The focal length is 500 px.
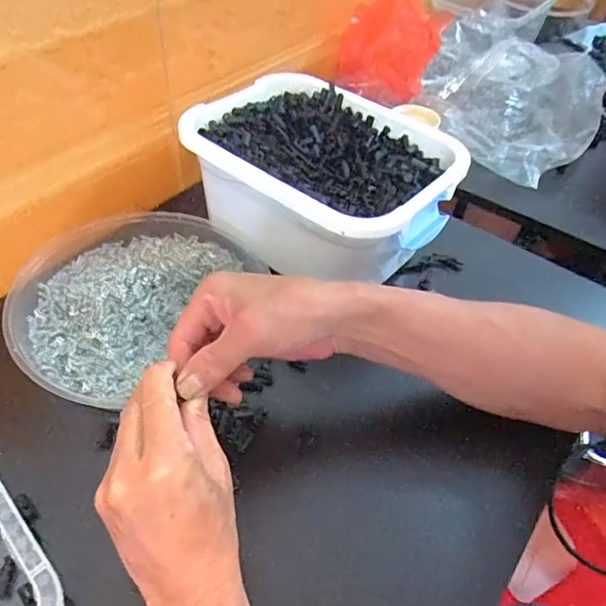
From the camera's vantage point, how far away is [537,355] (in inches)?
14.50

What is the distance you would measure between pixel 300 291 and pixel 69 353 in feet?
0.760

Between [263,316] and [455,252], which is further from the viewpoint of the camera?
[455,252]

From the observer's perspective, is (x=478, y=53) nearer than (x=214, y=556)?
No

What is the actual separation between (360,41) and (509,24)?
0.310 metres

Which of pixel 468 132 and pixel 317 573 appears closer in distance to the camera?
pixel 317 573

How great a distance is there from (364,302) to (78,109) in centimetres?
33.1

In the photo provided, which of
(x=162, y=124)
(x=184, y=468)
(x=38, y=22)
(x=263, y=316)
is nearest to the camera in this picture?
(x=184, y=468)

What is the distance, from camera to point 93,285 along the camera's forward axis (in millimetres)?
461

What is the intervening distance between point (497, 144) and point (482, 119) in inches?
2.56

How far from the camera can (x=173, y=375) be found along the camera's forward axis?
301 mm

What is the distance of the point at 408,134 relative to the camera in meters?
0.533

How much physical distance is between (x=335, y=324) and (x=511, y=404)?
0.547 feet

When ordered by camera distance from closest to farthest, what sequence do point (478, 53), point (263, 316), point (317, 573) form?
point (263, 316) < point (317, 573) < point (478, 53)

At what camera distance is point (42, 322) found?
453mm

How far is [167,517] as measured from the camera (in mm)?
253

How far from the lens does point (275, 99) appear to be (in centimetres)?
55.2

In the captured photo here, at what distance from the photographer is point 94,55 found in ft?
1.499

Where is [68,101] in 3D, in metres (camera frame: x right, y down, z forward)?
(-0.212, -0.180, 0.456)

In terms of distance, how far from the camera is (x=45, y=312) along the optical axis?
46.1cm

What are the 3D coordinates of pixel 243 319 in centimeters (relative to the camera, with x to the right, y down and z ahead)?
(-3.7, 1.1, 31.2)

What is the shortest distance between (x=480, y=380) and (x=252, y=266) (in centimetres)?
24.8

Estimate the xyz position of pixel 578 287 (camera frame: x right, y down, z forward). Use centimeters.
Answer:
(30.3, -1.6, 56.5)
